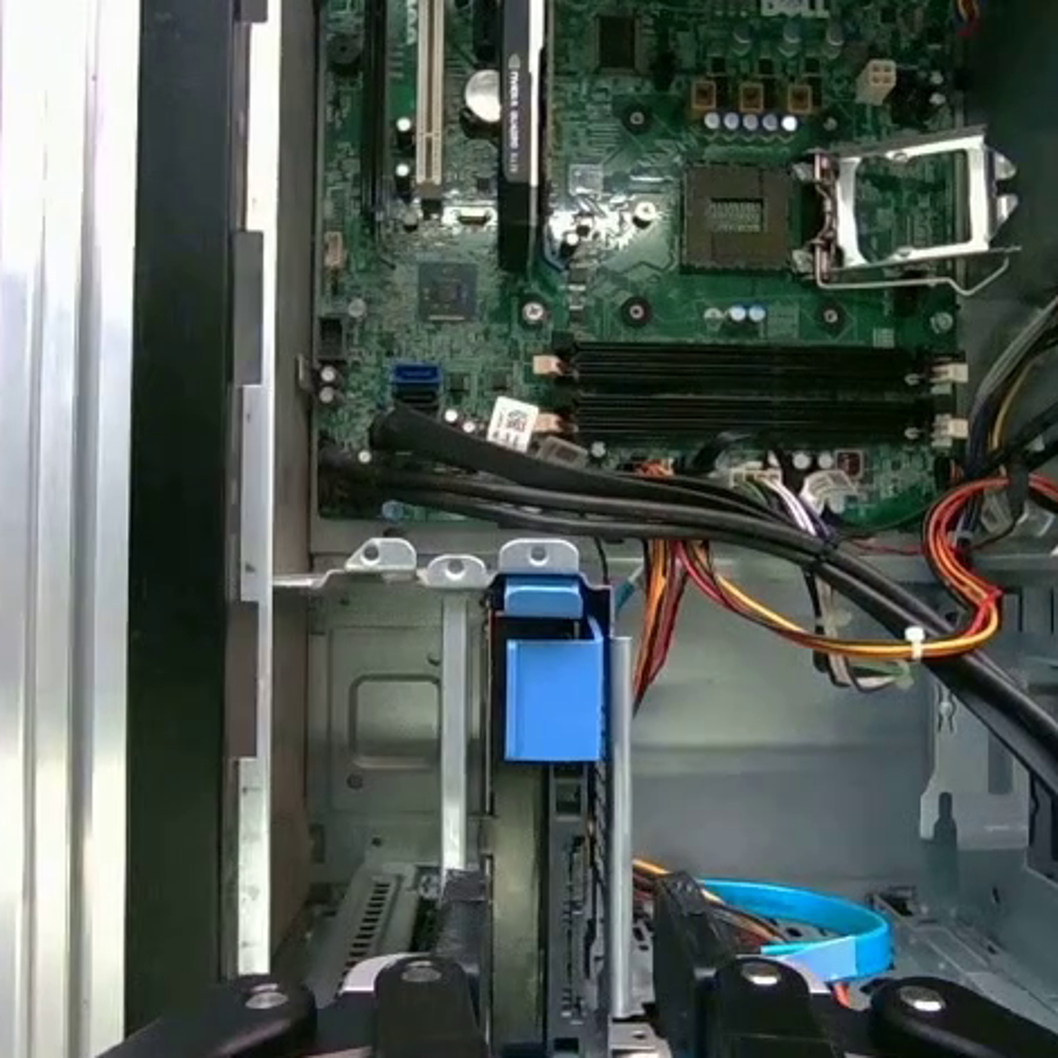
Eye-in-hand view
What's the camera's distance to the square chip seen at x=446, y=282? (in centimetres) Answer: I'd estimate 33.6 centimetres.
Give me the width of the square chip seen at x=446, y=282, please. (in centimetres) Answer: roughly 2.1 centimetres
